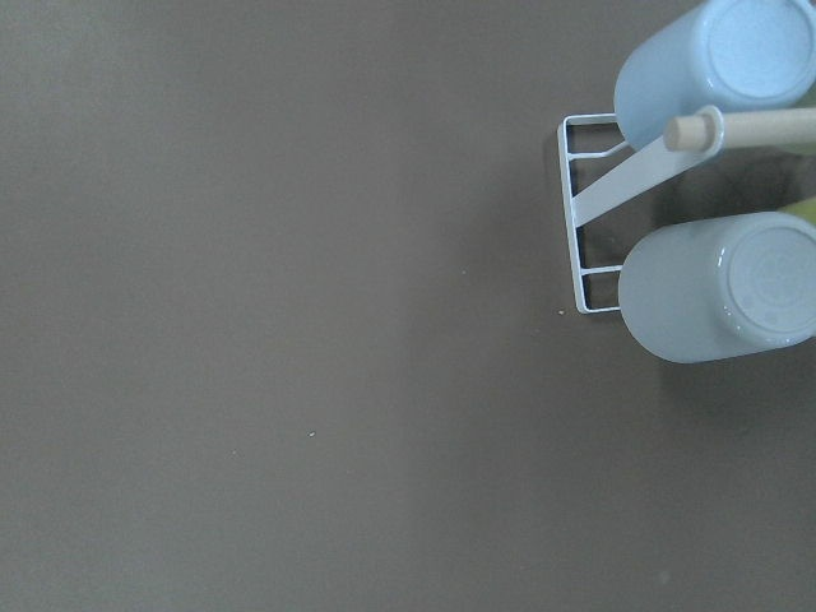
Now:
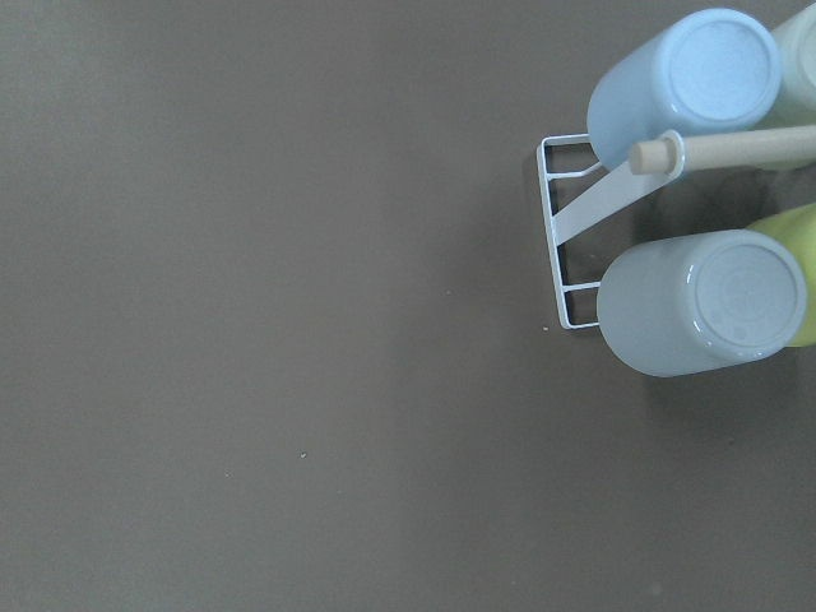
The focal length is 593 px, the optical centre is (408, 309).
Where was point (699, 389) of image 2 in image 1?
[715, 378]
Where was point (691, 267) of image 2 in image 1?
[723, 249]
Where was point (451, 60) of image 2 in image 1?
[473, 34]
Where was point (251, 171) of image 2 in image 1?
[265, 143]
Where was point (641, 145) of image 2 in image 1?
[679, 121]
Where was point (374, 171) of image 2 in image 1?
[391, 146]
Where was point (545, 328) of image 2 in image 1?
[560, 311]
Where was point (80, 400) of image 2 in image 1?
[87, 372]
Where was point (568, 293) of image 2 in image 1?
[585, 277]
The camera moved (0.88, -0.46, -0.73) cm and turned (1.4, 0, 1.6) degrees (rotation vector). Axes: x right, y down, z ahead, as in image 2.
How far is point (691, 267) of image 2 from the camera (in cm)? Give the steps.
In image 1: (723, 249)
Lens distortion: small
Without the rotation = (723, 249) rotated by (-1.4, 0, -1.6) degrees = (721, 255)
Disparity in x = 721 - 691 = 30 px
Pixels from centre = 721 - 408 = 313 px
Depth = (focal length * move right - pixels from centre * move ahead) / disparity = (593 * 0.88 - 313 * (-0.73)) / 30 = (521.84 - (-228.49)) / 30 = 750.33 / 30 = 25.0 cm
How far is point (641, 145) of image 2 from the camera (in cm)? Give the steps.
In image 1: (679, 121)
Lens distortion: small
Without the rotation = (679, 121) rotated by (-1.4, 0, -1.6) degrees = (672, 129)
Disparity in x = 672 - 641 = 31 px
Pixels from centre = 672 - 408 = 264 px
Depth = (focal length * move right - pixels from centre * move ahead) / disparity = (593 * 0.88 - 264 * (-0.73)) / 31 = (521.84 - (-192.72)) / 31 = 714.56 / 31 = 23.1 cm
